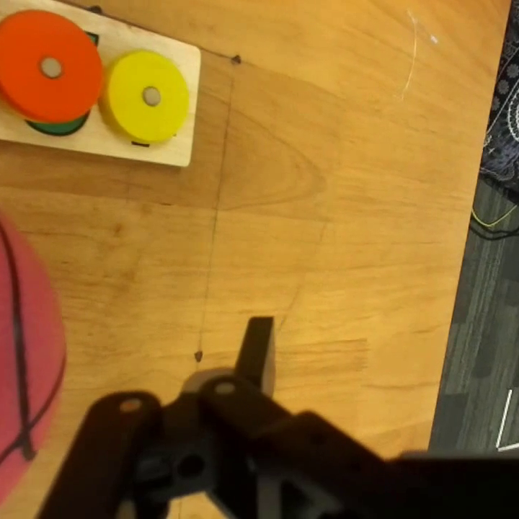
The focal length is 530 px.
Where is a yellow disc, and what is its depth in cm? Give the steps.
Position in the image: (144, 99)
Edge pixels: (116, 126), (175, 67)
Size in the image = √((175 − 116)² + (126 − 67)²) = 83 px
Actual size ≈ 3.5 cm
Depth = focal length × actual size / size in the image = 530 × 3.5 / 83 = 22.3 cm
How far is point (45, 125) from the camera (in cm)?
20.0
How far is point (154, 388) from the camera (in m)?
0.265
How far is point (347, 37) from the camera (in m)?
0.301
